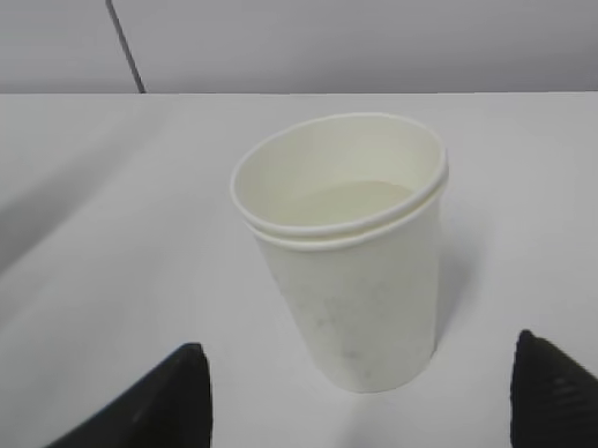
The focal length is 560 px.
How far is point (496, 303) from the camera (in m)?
0.254
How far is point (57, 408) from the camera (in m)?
0.245
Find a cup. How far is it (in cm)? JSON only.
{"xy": [348, 248], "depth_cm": 16.9}
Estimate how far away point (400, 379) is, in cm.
22.3
